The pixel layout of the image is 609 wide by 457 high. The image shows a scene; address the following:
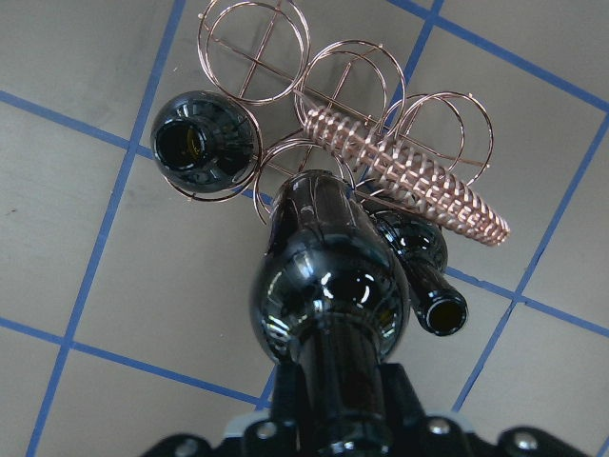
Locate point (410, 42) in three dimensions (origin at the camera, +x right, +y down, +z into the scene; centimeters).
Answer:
(10.4, -19.0, 45.6)

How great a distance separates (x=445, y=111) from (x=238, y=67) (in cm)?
22.5

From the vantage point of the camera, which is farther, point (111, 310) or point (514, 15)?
point (111, 310)

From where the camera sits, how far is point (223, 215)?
1.584ft

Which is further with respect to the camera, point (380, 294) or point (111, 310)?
point (111, 310)

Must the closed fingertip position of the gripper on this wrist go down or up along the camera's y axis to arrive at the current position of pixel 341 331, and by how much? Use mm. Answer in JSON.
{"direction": "up", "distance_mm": 24}

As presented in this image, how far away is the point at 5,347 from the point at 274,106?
1.339 feet

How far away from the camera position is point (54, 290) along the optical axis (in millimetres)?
486

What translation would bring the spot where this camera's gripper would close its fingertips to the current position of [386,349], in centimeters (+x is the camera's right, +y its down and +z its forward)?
(1.9, -1.2, 1.1)

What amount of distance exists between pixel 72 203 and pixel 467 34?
452 mm

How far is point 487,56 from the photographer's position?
46.6 centimetres

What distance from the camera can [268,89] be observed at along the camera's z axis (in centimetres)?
45.5

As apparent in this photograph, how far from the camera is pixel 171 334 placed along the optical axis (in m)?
0.512

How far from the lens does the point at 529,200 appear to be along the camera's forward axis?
0.510m

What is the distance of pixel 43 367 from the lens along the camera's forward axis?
507mm

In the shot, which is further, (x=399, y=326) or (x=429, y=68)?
(x=429, y=68)

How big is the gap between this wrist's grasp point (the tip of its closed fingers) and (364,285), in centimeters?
4.0

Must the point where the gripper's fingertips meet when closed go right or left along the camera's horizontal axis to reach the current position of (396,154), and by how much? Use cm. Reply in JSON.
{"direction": "right", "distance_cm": 2.0}

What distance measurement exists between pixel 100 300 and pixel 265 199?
21.9 cm

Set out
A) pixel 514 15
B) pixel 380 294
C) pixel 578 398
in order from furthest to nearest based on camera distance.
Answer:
pixel 578 398, pixel 514 15, pixel 380 294

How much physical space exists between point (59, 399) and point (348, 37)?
526 mm

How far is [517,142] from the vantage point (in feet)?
1.613

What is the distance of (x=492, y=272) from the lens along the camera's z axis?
0.529 m

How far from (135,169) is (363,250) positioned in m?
0.357

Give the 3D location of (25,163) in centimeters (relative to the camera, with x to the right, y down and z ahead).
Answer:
(-29.4, -6.4, 45.1)

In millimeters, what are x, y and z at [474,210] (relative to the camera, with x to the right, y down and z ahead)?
(63, -6, 168)

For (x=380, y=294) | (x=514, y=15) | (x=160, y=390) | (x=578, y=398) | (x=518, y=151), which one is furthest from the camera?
(x=578, y=398)
